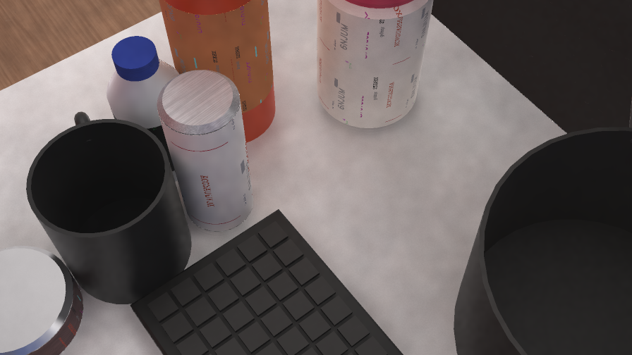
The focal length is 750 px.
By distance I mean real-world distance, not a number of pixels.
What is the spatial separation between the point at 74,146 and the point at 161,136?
0.208 ft

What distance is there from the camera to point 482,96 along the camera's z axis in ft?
2.138

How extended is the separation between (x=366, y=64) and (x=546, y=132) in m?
0.177

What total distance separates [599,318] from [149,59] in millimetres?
364

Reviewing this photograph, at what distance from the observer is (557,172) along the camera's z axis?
52.2 cm

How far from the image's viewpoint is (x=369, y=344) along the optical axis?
1.682ft

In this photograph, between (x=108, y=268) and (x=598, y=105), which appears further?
(x=598, y=105)

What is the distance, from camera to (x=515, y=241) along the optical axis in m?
0.570

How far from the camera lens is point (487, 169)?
2.004ft

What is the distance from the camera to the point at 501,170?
0.610 meters

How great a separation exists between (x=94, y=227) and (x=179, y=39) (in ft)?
0.532

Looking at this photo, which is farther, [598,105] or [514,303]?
[598,105]

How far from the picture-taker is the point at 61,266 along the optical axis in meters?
0.526

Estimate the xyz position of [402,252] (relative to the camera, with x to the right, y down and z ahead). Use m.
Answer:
(0.065, 0.057, 0.570)

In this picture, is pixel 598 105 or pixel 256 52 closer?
pixel 256 52

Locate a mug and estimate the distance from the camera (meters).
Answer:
[106, 196], 0.580 meters

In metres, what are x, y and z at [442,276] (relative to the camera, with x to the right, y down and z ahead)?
(0.094, 0.074, 0.559)

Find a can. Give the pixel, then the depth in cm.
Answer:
(207, 148), 48.3 cm

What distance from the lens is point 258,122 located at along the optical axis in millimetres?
613
